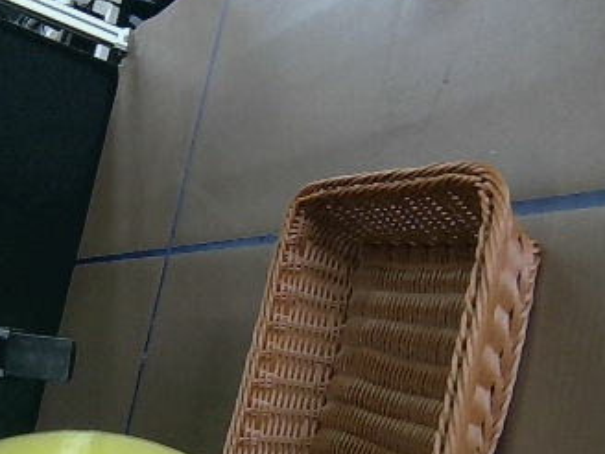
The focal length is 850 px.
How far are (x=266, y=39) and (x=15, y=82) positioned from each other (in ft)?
1.854

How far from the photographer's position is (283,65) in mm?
921

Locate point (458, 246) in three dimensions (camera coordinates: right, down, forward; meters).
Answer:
(0.104, 0.014, 0.584)

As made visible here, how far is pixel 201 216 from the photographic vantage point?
0.995 m

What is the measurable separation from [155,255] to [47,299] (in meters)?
0.361

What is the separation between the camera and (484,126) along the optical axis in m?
0.618

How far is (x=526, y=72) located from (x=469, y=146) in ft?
0.205

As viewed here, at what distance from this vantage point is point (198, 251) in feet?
3.191

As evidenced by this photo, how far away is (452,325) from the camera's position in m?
0.565

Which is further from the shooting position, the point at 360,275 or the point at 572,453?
the point at 360,275

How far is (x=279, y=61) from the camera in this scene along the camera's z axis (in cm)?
93.3

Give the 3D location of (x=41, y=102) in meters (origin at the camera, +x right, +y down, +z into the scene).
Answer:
(-0.424, -0.202, 1.377)

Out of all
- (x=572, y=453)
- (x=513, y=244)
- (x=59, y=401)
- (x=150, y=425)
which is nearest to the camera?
(x=572, y=453)

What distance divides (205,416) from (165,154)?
0.440 meters

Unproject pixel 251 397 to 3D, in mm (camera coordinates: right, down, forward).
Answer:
(-39, 132, 652)

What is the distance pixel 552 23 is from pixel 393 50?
7.04 inches

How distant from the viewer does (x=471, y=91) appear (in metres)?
0.642

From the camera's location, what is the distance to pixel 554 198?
1.774 feet

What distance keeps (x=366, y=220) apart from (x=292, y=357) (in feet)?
0.402

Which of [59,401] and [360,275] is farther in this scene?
[59,401]

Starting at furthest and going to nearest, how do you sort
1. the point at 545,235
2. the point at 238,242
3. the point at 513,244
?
the point at 238,242 > the point at 545,235 > the point at 513,244

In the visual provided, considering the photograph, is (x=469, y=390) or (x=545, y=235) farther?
(x=545, y=235)

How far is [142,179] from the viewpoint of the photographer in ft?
3.992
